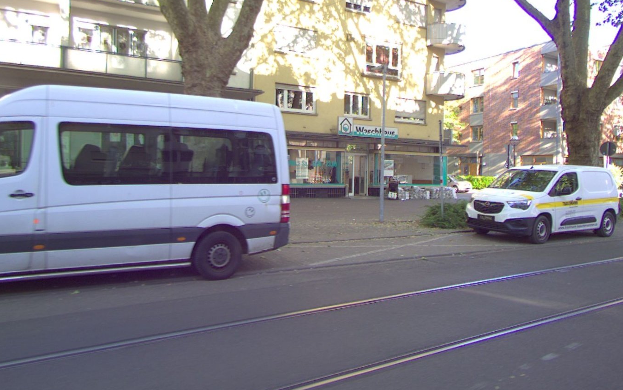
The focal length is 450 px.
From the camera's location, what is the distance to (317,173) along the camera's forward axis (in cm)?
2336

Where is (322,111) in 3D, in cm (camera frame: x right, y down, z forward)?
(54, -412, 2316)

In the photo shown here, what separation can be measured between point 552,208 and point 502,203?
1.32 m

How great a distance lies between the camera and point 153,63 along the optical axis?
1824 centimetres

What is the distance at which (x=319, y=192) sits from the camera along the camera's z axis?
23096 millimetres

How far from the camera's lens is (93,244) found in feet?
18.8

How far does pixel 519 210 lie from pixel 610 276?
3738mm

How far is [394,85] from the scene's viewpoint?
2560 cm

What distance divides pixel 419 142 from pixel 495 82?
26.3 m

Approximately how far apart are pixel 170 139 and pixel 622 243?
32.6ft

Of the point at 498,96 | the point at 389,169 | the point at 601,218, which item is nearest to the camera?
the point at 601,218

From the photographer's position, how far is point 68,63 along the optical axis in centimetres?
1655

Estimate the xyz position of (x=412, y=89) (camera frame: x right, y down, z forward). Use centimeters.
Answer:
(580, -585, 2631)

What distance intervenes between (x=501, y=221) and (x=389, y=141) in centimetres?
1722

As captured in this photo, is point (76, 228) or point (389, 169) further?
point (389, 169)

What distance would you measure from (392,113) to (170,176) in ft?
85.3

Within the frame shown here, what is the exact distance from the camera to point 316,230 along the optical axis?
10878 millimetres

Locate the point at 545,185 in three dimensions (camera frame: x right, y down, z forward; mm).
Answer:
(5520, -238, 11044)

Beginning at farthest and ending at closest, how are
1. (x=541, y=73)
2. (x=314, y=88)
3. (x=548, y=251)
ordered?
1. (x=541, y=73)
2. (x=314, y=88)
3. (x=548, y=251)

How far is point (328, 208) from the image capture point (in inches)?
637

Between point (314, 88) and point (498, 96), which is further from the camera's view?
point (498, 96)

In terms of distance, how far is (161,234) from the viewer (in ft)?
20.0
